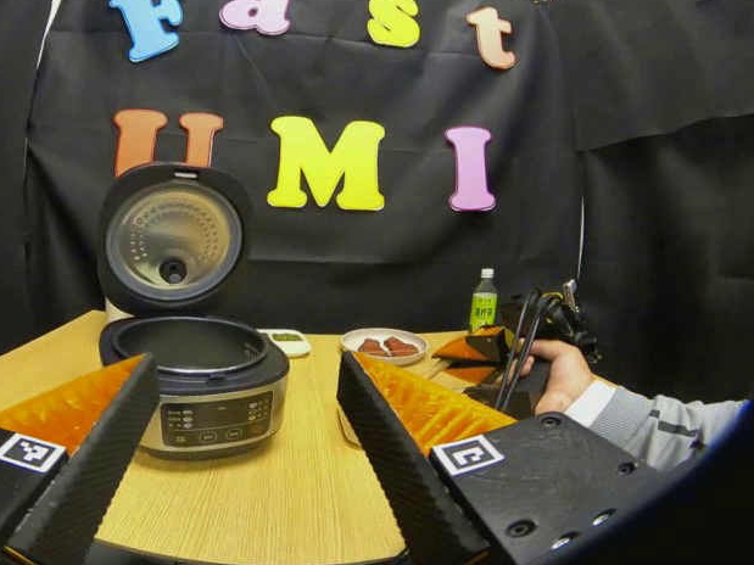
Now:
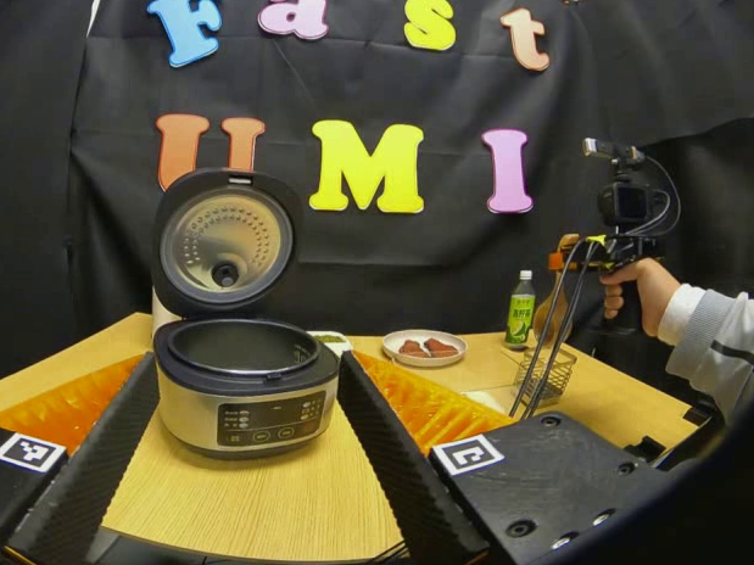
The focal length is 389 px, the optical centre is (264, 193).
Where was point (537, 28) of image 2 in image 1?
[504, 27]
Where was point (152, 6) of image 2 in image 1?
[114, 1]
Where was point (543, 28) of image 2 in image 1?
[510, 27]
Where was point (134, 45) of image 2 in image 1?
[95, 40]
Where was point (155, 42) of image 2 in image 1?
[116, 36]
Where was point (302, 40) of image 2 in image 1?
[264, 36]
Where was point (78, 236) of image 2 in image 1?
[35, 233]
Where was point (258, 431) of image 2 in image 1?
[205, 432]
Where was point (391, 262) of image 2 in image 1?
[349, 260]
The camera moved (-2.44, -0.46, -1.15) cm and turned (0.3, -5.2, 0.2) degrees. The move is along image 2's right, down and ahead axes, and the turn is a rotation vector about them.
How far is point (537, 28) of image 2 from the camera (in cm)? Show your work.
Same point in image 1: (504, 27)
Lens distortion: too large to triangulate
Depth ≈ 104.0 cm
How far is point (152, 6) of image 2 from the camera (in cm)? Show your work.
Same point in image 1: (114, 1)
Lens distortion: too large to triangulate
Depth ≈ 118.3 cm
